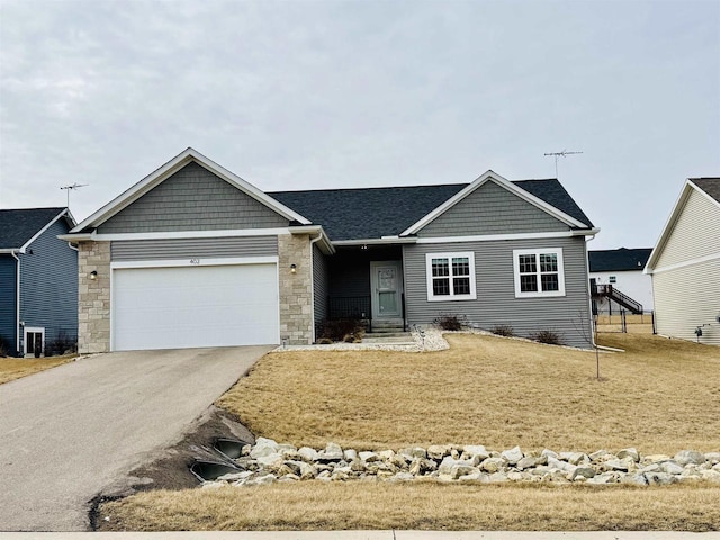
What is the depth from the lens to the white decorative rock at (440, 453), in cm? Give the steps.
Opposite edges: (427, 452), (451, 452)
Actual size across the view: about 34.7 cm
Apparent size = 451 - 427 = 24 px
Focal length: about 650 px
Depth = focal length * actual size / apparent size = 650 * 34.7 / 24 = 939.8 cm
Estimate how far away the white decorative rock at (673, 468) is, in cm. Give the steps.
Opposite edges: (660, 464), (682, 472)
Actual size across the view: about 30.3 cm
Apparent size = sqrt((682 - 660)^2 + (472 - 464)^2) = 23 px
Depth = focal length * actual size / apparent size = 650 * 30.3 / 23 = 856.3 cm
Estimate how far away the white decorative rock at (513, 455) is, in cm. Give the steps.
Opposite edges: (502, 458), (522, 452)
Actual size across the view: about 29.8 cm
Apparent size = sqrt((522 - 502)^2 + (458 - 452)^2) = 21 px
Depth = focal length * actual size / apparent size = 650 * 29.8 / 21 = 922.4 cm
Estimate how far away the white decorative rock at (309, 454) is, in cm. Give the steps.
Opposite edges: (298, 450), (318, 457)
Actual size across the view: about 30.6 cm
Apparent size = sqrt((318 - 298)^2 + (457 - 450)^2) = 21 px
Depth = focal length * actual size / apparent size = 650 * 30.6 / 21 = 947.1 cm
